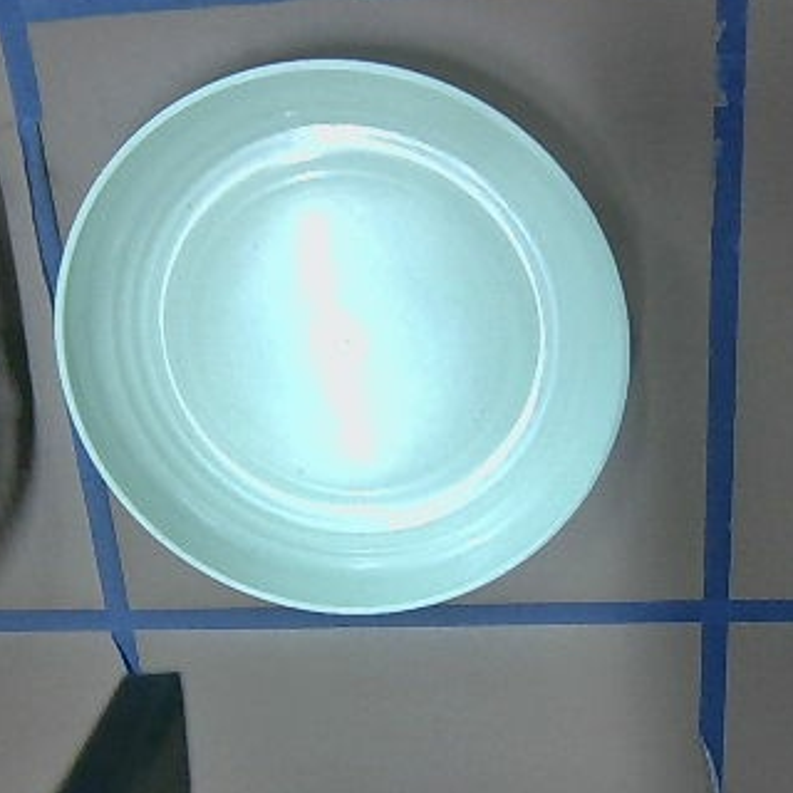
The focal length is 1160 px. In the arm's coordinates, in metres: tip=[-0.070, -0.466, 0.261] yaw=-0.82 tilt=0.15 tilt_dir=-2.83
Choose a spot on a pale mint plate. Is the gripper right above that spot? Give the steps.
Pale mint plate: pixel (343, 313)
Going straight down, the gripper lands at: (543, 282)
Gap right in the image ≈ -0.070 m
Gap up in the image ≈ -0.012 m
Image right, in the arm's axes = (cos(yaw), sin(yaw)) = (cos(-0.82), sin(-0.82)) = (0.682, -0.731)
Image up, in the arm's axes = (-sin(yaw), cos(yaw)) = (0.731, 0.682)
Move = gap right * image right + gap up * image up = -0.070 * (0.682, -0.731) + (-0.012) * (0.731, 0.682) = (-0.057, 0.043) m
Goal = tip + move = (-0.070, -0.466) + (-0.057, 0.043) = (-0.127, -0.423) m
Distance to move = sqrt((-0.057)^2 + 0.043^2) = 0.071 m
Lined up (within 0.02 m)? 0.071 >= 0.02, so no
